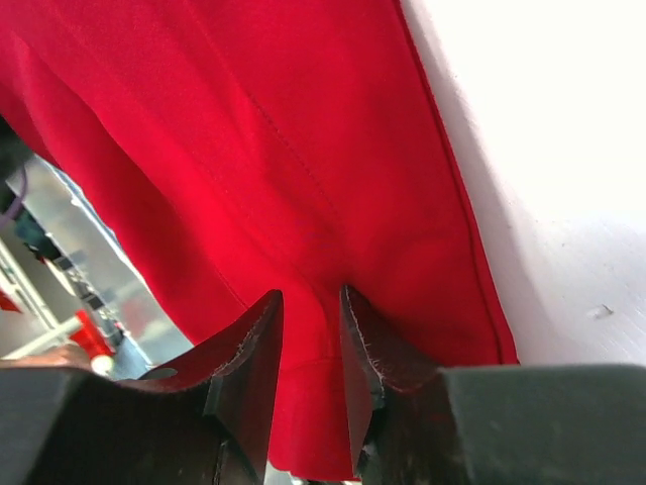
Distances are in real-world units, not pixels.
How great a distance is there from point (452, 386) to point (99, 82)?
192 millimetres

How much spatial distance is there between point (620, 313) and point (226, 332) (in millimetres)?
93

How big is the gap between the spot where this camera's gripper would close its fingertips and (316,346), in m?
0.04

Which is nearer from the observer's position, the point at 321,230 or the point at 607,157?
the point at 607,157

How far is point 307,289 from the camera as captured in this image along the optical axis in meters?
0.16

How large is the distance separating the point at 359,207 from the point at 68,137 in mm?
178

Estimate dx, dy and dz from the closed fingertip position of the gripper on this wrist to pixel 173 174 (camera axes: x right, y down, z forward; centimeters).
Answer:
(-6.5, -5.2, 3.4)

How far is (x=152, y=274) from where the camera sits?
9.00 inches

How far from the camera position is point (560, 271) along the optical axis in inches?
3.77

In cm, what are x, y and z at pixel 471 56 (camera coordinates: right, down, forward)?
(3.1, -4.0, 8.4)

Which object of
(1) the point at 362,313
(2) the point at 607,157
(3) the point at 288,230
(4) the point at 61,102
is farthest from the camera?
(4) the point at 61,102

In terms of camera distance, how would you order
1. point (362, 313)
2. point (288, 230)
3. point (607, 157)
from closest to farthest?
point (607, 157), point (362, 313), point (288, 230)

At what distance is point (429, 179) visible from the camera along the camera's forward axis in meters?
0.10

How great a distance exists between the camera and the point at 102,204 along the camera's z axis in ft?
0.71

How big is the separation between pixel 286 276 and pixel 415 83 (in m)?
0.10

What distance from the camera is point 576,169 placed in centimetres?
8.1

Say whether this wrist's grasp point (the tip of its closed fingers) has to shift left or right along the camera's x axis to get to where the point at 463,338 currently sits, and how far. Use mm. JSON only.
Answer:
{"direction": "right", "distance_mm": 48}

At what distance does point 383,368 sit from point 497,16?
71mm

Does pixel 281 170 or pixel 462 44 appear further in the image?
pixel 281 170

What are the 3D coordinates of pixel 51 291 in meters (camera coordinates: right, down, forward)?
(-1.291, 0.217, 1.867)

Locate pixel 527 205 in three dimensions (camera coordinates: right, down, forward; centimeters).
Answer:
(4.7, -0.9, 9.3)

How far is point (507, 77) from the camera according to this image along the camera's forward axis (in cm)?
8.1

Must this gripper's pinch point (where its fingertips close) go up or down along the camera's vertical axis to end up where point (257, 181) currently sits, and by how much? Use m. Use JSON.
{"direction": "up", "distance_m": 0.041}

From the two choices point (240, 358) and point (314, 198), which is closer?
point (240, 358)

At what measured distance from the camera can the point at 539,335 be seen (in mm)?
110

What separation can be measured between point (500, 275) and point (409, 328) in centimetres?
3.4

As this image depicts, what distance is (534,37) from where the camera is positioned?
0.07 meters
